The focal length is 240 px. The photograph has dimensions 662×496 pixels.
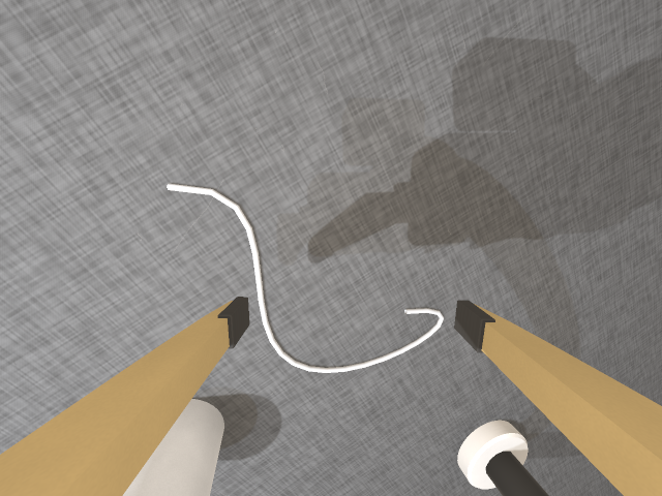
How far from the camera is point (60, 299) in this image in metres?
0.168

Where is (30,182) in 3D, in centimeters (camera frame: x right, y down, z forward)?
(-18.7, -4.1, 14.9)

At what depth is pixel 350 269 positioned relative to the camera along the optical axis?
211 mm

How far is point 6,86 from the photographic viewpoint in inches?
5.37

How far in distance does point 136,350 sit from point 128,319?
27 millimetres

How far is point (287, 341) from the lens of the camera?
21.5 centimetres

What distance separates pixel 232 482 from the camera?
241mm

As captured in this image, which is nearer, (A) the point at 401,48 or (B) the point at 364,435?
(A) the point at 401,48

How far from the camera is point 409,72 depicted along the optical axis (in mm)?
181

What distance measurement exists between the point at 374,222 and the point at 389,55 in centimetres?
12.3

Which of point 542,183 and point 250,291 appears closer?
point 250,291

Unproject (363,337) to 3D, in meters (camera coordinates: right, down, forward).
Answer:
(0.032, 0.087, 0.232)

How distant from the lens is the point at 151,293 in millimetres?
181

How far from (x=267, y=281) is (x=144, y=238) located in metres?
0.092

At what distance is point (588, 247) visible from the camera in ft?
0.878

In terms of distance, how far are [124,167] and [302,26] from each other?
15.1cm
